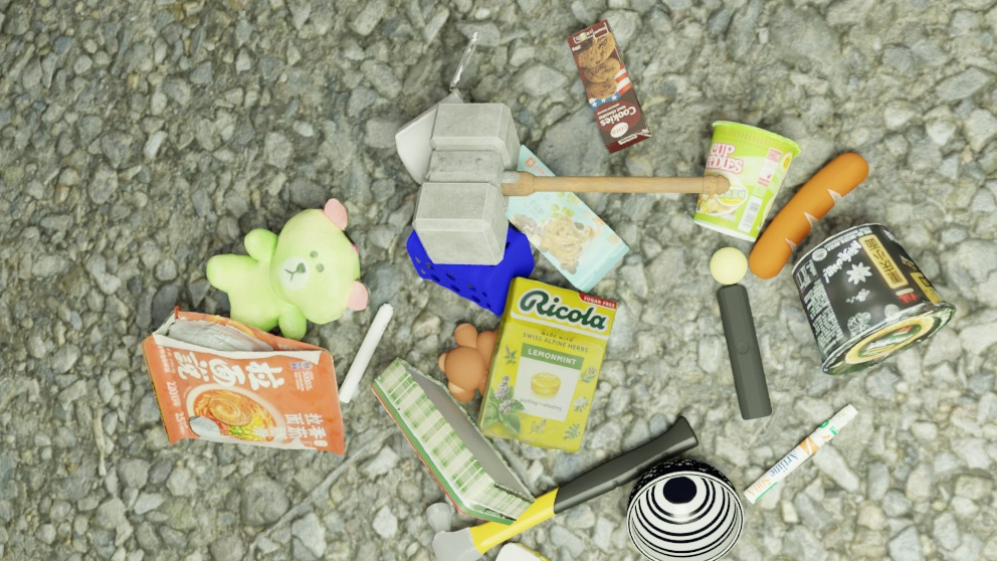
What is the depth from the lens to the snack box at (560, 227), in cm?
106.1
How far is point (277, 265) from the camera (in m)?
1.072
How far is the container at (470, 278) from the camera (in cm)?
105.7
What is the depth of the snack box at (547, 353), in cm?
102.7
